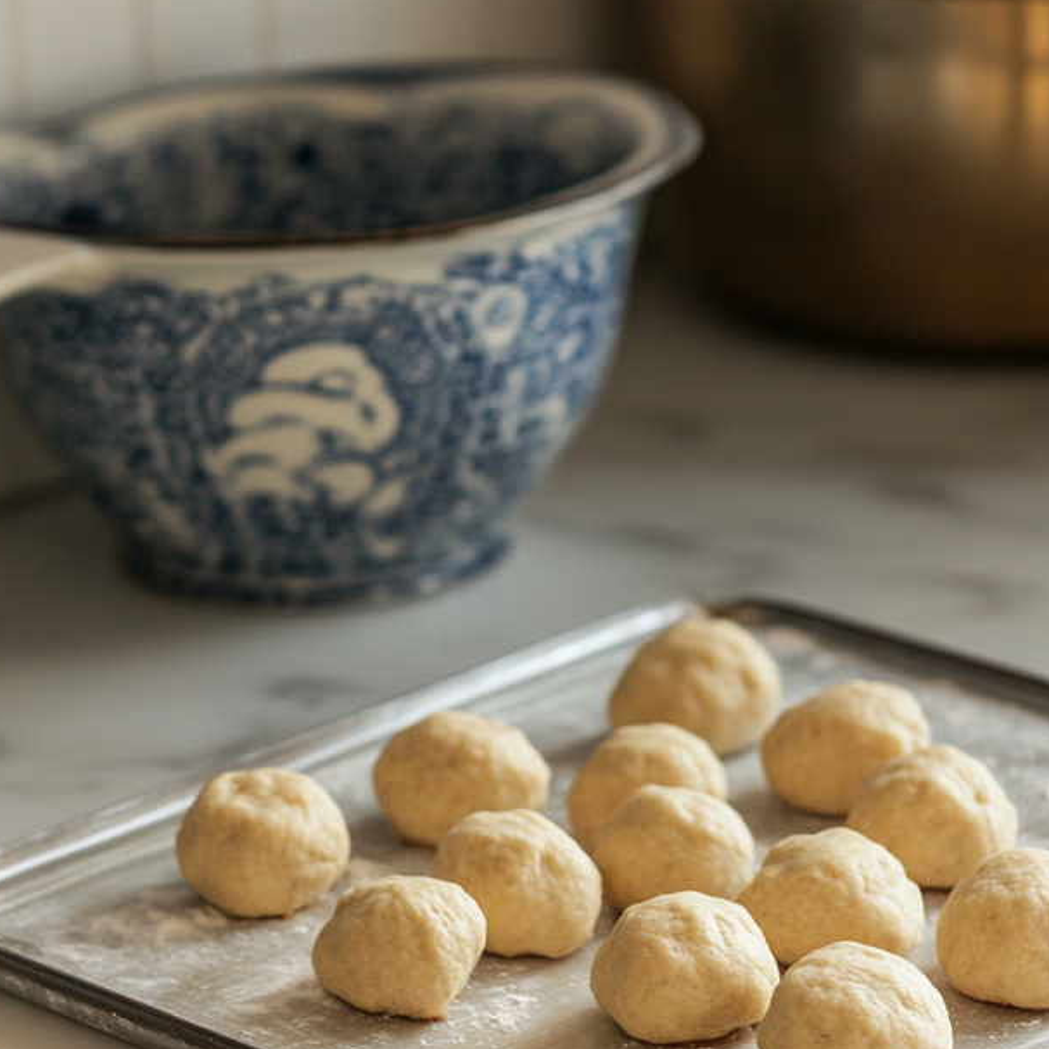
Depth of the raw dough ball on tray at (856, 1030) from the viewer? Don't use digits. one hundred one centimetres
